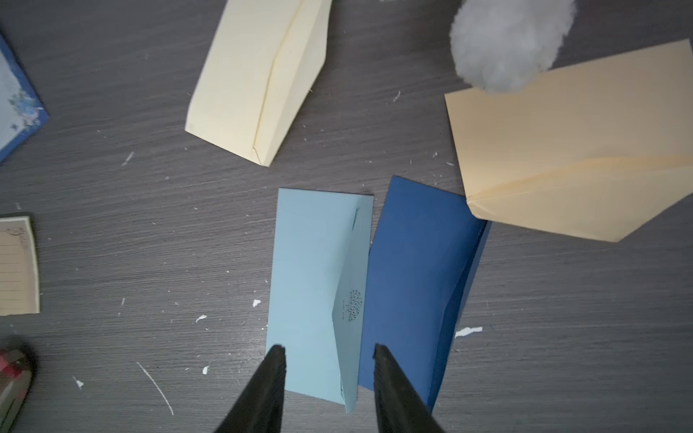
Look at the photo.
Question: In 'from the camera, the light blue envelope seen at 323,221 is on the ___ of the dark blue envelope seen at 429,241', which option is incorrect, left or right?
Answer: right

Question: If the arm is centered on the dark blue envelope seen at 429,241 and needs to be centered on the light blue envelope seen at 323,221, does it move right or left in the camera view?
Answer: left

